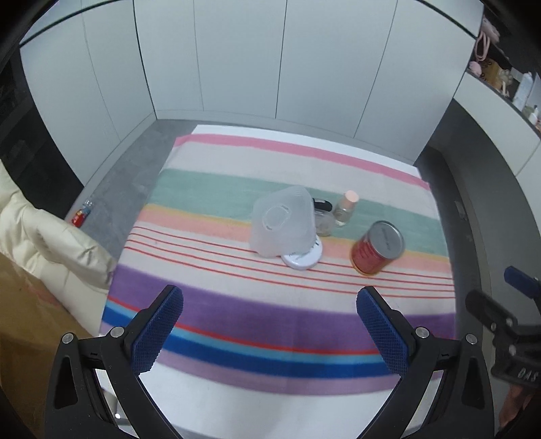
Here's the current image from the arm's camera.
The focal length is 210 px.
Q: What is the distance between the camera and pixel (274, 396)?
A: Estimated at 7.1 in.
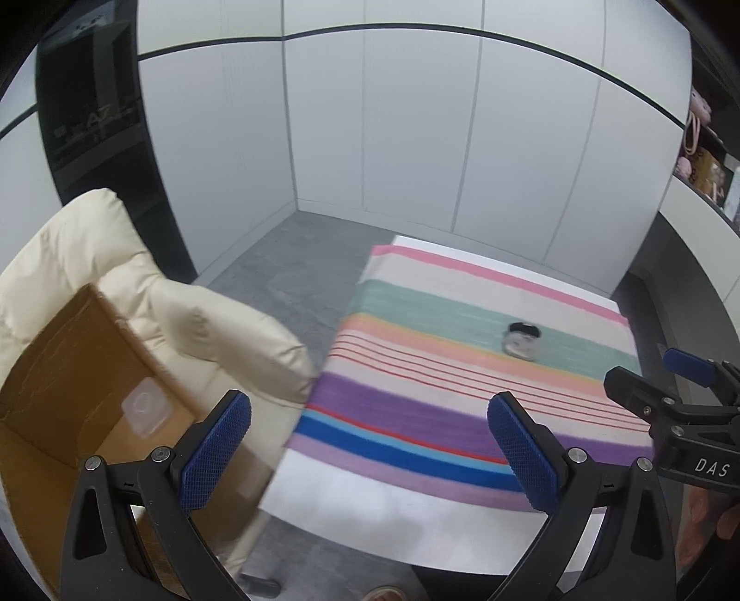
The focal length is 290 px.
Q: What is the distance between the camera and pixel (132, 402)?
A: Estimated at 12.2 in.
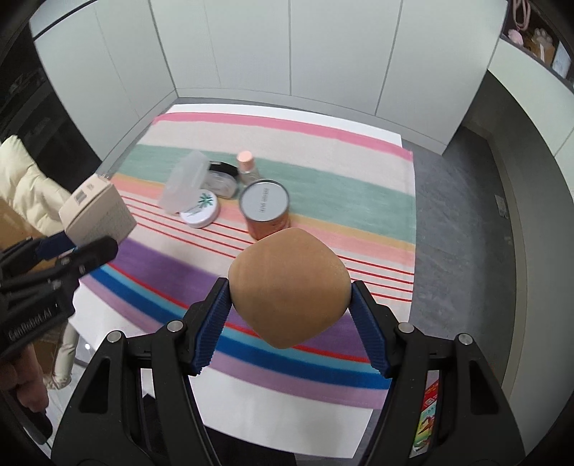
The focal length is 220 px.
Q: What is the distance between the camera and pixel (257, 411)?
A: Estimated at 7.1 in.
